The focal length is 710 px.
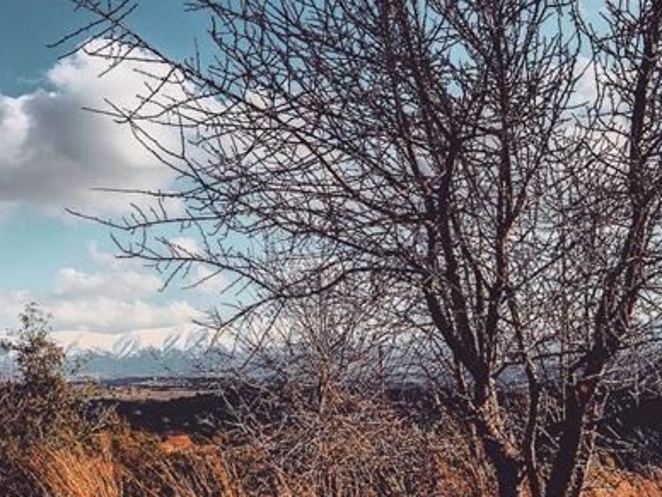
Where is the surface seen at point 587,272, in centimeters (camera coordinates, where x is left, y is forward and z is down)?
(-126, 357, 11)

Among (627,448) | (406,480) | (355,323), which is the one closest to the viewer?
(355,323)

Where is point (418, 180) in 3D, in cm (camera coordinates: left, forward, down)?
(-50, 405, -39)

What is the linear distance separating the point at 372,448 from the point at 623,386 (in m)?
1.69

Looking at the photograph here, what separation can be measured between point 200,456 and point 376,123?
922cm

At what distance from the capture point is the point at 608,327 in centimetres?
391

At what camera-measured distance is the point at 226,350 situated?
5.91m

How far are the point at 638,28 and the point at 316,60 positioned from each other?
1.67 meters

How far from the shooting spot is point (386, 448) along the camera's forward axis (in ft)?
17.1

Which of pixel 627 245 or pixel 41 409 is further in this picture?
pixel 41 409

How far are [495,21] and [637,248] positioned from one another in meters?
1.42

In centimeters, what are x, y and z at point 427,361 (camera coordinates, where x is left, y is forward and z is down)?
(-66, 497, 77)

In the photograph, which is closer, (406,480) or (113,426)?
(406,480)

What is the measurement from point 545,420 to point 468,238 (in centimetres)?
175

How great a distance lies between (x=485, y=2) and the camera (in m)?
3.59

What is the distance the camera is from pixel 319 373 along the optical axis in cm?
596

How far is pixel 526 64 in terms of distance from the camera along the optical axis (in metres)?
3.79

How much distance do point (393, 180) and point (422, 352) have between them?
1.45 meters

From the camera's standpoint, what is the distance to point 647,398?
5438mm

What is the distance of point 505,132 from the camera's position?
3675 millimetres

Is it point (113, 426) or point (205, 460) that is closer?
point (205, 460)

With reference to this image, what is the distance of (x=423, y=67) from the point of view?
3776 mm

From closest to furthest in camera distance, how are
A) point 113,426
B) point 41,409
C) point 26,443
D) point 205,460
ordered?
point 205,460, point 26,443, point 41,409, point 113,426
